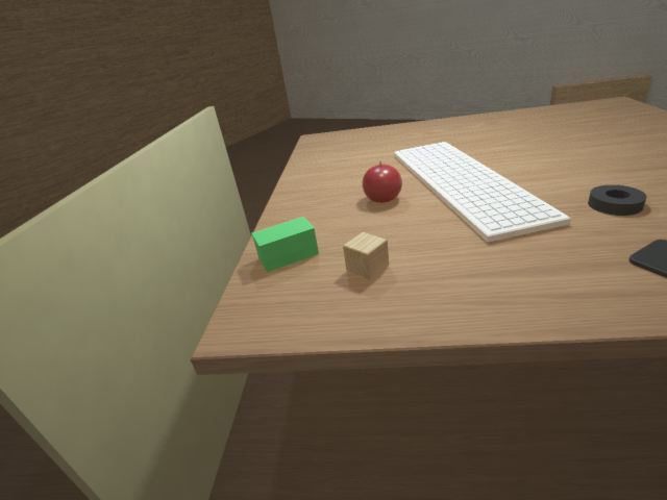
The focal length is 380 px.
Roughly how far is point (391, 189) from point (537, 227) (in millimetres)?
242

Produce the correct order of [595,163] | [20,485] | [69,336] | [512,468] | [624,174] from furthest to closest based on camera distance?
1. [20,485]
2. [512,468]
3. [595,163]
4. [624,174]
5. [69,336]

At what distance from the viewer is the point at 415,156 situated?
0.869 meters

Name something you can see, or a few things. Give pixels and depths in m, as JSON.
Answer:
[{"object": "cube", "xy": [366, 255], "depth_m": 0.502}, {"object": "keyboard", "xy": [479, 193], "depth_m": 0.664}, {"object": "block", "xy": [286, 244], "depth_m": 0.567}]

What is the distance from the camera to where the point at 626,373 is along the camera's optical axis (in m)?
1.114

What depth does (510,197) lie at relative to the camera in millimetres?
635

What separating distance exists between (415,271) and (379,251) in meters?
0.057

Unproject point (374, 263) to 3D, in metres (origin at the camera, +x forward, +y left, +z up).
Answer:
(0.517, -0.056, -0.018)

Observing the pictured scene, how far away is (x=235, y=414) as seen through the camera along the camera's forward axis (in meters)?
1.175

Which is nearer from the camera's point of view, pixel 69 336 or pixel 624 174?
pixel 69 336

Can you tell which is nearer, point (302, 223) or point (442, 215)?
point (302, 223)

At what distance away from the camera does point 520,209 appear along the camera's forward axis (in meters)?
0.598

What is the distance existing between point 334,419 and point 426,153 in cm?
78.4

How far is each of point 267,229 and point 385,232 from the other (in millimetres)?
190

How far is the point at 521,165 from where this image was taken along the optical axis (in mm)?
784

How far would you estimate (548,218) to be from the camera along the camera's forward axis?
56.8 cm

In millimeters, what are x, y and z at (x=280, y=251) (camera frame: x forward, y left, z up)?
(569, 78, -2)

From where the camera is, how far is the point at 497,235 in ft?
1.824
